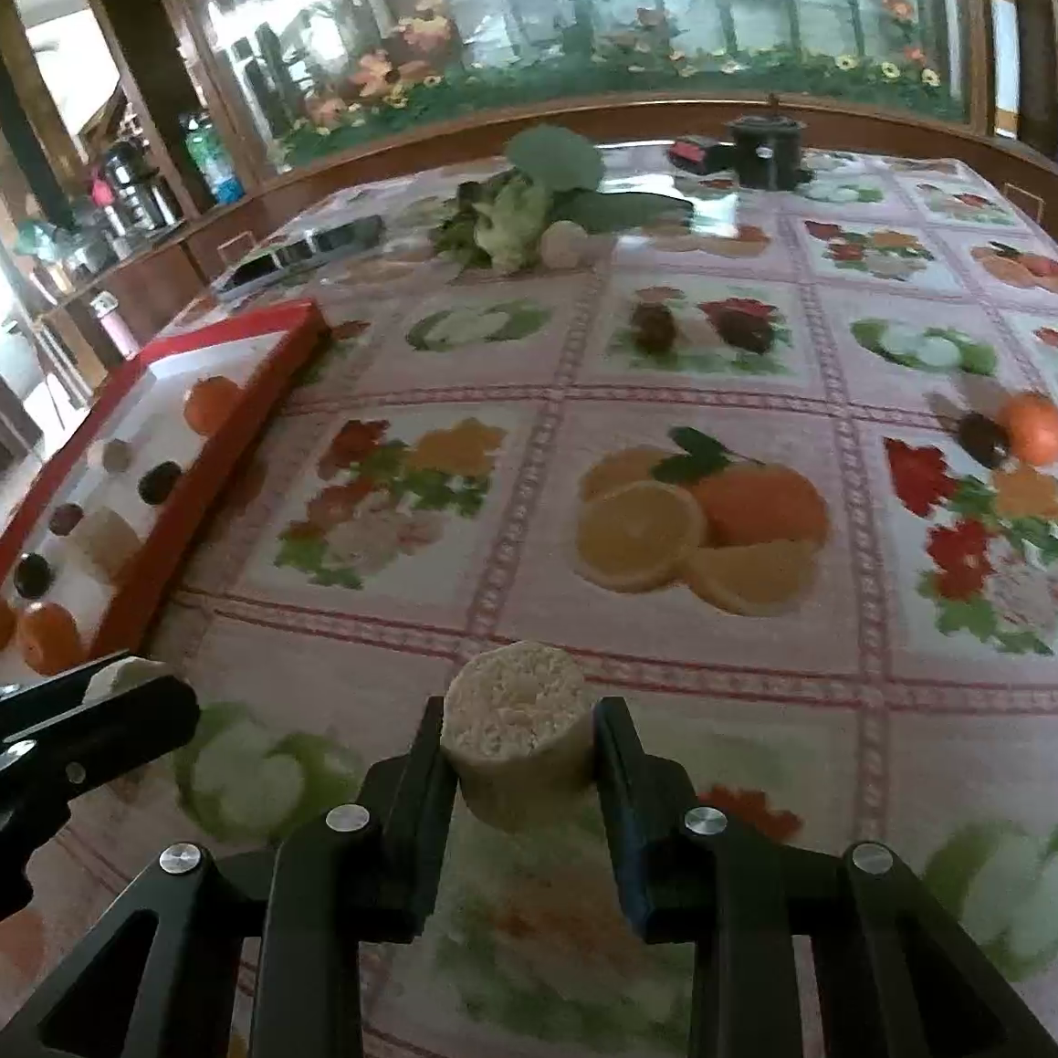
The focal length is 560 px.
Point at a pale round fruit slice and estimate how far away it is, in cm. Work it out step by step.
Position in the image: (516, 737)
Edge pixels: (442, 730), (594, 742)
Size in the image = sqrt((594 - 442)^2 + (742 - 730)^2) = 152 px
True size: about 2.8 cm
Distance = focal length * true size / size in the image = 560 * 2.8 / 152 = 10.3 cm
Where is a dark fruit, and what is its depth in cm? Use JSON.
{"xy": [981, 440], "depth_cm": 16.1}
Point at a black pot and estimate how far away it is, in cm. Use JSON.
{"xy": [767, 148], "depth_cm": 32.4}
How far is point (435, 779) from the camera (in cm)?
9.1
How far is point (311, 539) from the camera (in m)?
0.216
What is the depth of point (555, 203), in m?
0.338
